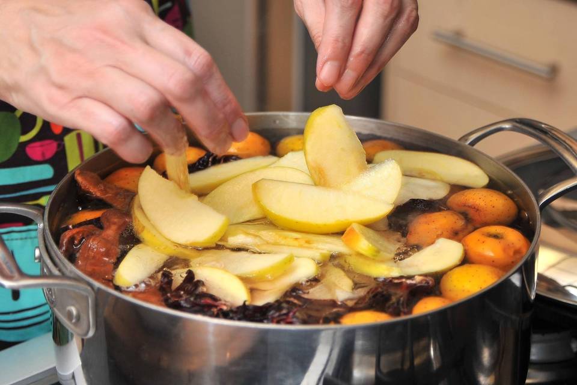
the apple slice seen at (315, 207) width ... 1.0 inches.
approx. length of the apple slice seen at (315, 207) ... 2.9 inches.
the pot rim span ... 9.4 inches.
